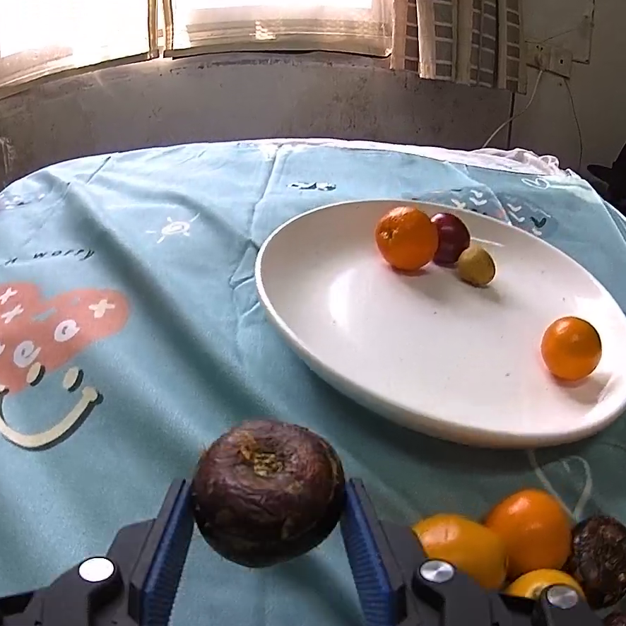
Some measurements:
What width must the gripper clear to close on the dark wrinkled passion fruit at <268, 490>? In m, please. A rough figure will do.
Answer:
Somewhere near 0.04 m.
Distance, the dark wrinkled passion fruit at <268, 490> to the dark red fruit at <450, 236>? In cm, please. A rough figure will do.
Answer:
Just about 27 cm.
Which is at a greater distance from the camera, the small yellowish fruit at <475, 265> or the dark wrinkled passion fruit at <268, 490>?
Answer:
The small yellowish fruit is deeper.
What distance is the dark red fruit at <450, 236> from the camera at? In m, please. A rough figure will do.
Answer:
Roughly 0.29 m.
